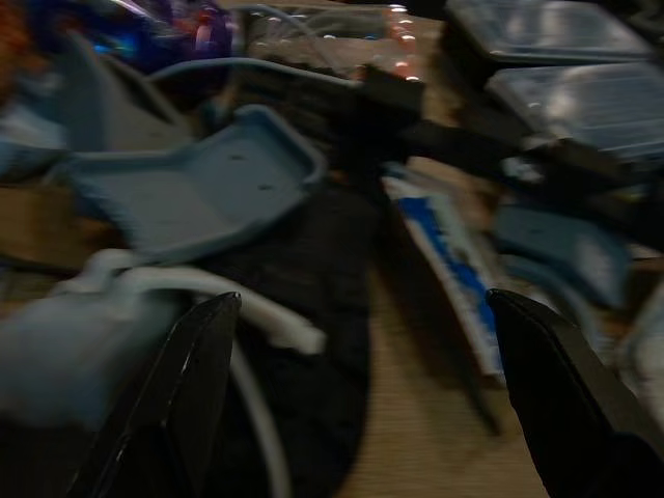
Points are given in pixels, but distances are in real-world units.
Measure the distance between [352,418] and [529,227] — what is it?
0.545 feet

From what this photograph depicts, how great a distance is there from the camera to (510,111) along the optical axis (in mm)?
345

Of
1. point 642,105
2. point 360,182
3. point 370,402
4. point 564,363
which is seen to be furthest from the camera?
point 642,105

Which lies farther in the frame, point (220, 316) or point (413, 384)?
point (413, 384)

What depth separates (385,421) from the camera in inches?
7.30

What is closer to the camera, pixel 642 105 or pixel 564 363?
pixel 564 363

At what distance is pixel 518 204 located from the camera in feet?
0.876

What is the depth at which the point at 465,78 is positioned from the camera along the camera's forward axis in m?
0.405

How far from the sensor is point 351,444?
16.0 cm

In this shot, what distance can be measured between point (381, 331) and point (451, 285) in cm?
4.3

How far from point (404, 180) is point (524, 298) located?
173mm

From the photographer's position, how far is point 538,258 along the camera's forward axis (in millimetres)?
251

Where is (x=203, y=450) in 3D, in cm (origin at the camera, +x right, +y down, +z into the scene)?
(-2.4, 3.9, 7.8)

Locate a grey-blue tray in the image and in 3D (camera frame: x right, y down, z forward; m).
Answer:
[192, 186], at (-0.067, -0.027, 0.201)

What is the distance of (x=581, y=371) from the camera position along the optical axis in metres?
0.071

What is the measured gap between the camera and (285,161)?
22.9cm

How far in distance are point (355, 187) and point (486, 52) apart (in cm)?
22.9

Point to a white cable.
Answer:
(259, 311)

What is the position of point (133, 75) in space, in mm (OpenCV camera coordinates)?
(-117, -99, 248)
